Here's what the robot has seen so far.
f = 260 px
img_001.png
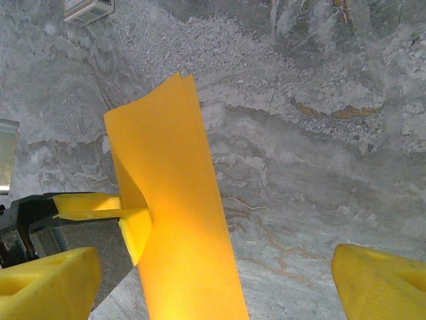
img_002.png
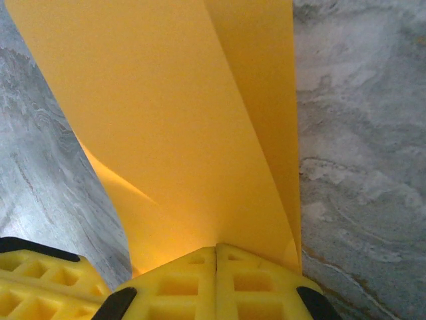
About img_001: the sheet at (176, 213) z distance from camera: 0.192 m
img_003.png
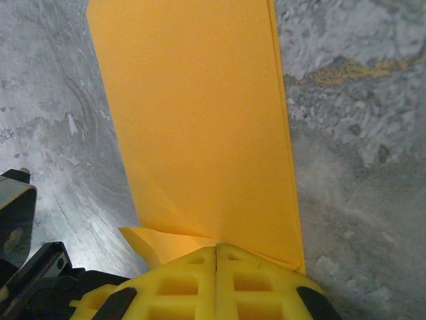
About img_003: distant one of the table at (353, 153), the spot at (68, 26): the spot at (68, 26)
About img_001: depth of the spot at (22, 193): 0.466 m
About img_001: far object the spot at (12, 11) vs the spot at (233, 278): the spot at (12, 11)
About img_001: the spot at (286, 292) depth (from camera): 0.145 m
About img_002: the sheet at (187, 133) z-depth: 0.087 m
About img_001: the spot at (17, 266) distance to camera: 0.076 m
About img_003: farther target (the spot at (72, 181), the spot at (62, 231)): the spot at (62, 231)
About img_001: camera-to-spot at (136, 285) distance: 0.248 m
